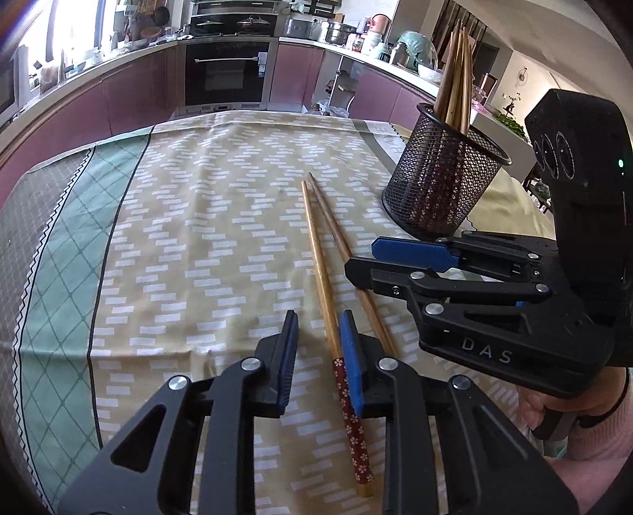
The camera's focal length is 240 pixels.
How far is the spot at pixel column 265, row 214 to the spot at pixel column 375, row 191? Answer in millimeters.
Approx. 110 millimeters
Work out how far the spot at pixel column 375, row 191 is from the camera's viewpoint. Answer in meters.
Approx. 0.225 meters
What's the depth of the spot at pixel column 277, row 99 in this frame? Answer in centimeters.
Approx. 201.6 centimeters
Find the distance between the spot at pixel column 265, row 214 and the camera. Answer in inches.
Approx. 6.9 inches
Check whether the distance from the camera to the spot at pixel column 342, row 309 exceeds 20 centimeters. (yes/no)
No
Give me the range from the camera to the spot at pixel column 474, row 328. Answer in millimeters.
Approx. 64 millimeters
